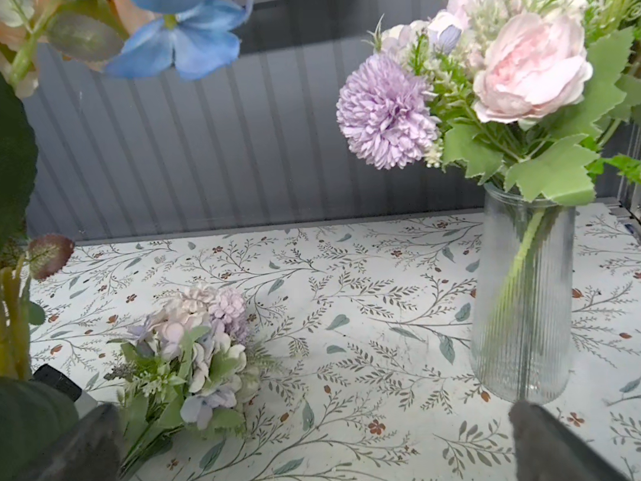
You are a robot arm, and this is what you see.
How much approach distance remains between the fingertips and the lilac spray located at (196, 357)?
0.205 m

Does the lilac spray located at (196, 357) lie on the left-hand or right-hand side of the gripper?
left

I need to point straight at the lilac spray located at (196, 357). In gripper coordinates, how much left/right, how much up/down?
left by 0.110 m, down by 0.198 m

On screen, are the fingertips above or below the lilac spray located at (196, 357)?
below

